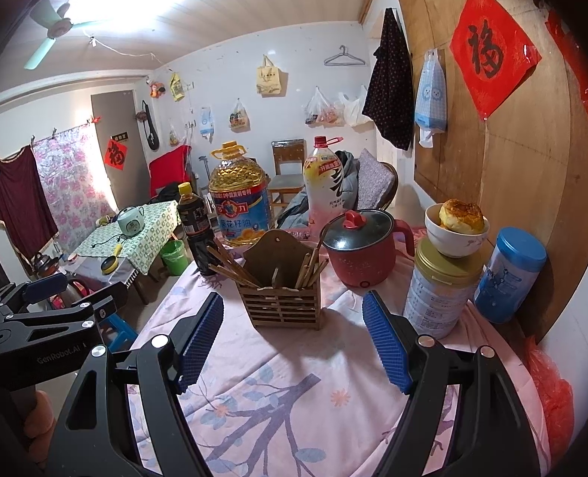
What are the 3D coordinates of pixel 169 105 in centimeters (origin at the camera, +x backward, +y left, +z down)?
(-230.9, 161.9, -172.0)

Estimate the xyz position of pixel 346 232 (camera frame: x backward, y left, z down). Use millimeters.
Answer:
(-487, -113, -12)

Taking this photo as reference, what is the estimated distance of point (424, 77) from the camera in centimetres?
65.3

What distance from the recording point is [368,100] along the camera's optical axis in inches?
43.17

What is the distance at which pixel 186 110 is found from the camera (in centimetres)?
233.4

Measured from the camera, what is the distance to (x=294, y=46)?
5.988 feet

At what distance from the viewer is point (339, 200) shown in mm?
604

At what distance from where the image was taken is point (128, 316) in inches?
57.32

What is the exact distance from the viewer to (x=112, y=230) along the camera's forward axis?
5.401 feet

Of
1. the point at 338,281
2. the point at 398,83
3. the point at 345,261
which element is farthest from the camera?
the point at 398,83

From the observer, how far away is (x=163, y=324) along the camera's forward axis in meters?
0.472

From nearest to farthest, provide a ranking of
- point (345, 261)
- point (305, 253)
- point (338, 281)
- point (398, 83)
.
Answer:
point (305, 253) → point (345, 261) → point (338, 281) → point (398, 83)

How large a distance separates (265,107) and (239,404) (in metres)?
2.618

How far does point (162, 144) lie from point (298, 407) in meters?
3.312

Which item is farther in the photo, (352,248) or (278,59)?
(278,59)

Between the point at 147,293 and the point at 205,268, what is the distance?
155.2 centimetres

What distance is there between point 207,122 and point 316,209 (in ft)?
8.188

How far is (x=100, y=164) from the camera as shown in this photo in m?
1.837

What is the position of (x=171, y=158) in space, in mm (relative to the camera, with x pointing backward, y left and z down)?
(-2520, 1572, -1014)

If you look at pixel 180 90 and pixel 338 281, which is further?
pixel 180 90

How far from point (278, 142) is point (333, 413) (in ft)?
8.376

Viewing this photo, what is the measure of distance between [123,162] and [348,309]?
121.68 inches

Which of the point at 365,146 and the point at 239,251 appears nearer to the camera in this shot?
the point at 239,251
